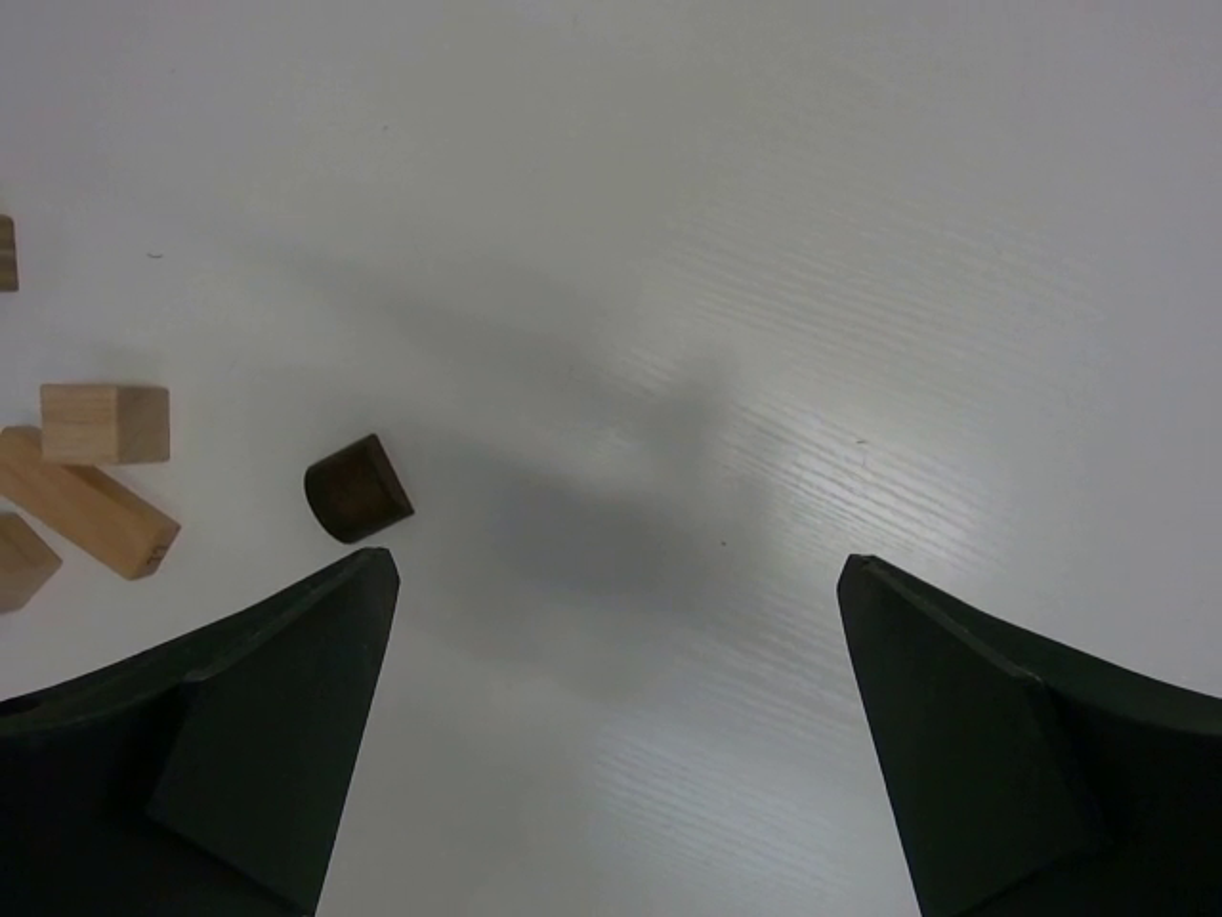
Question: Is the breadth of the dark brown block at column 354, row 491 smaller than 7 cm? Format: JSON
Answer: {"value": true}

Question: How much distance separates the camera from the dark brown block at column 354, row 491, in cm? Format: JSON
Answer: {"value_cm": 28.1}

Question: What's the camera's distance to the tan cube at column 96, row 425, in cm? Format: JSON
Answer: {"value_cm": 27.3}

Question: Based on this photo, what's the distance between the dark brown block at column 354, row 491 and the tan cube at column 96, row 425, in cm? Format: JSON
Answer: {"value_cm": 9.6}

